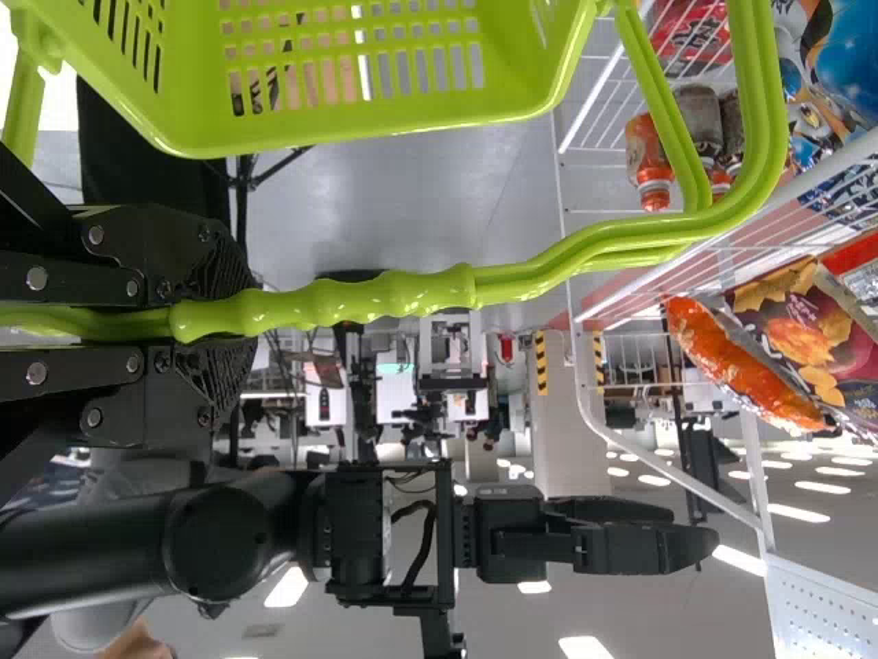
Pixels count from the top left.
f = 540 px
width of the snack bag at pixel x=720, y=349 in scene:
6cm
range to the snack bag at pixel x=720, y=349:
64cm
